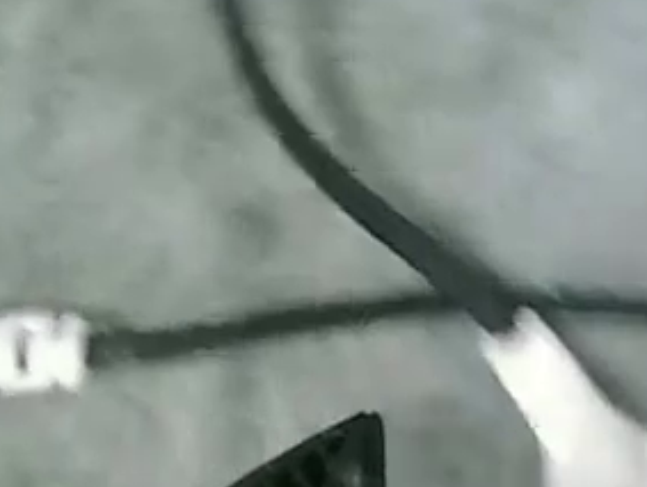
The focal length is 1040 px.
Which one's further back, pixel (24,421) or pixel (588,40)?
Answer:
Pixel (24,421).
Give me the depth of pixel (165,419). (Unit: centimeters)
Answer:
~16.6 centimetres.
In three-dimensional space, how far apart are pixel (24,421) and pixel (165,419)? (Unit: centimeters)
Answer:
~2.1 centimetres.
